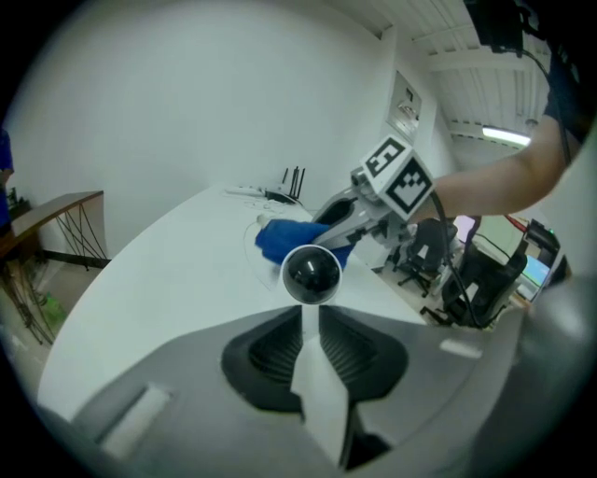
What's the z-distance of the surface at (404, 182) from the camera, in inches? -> 5.0in from the camera.
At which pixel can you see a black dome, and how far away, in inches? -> (312, 274), 5.1in
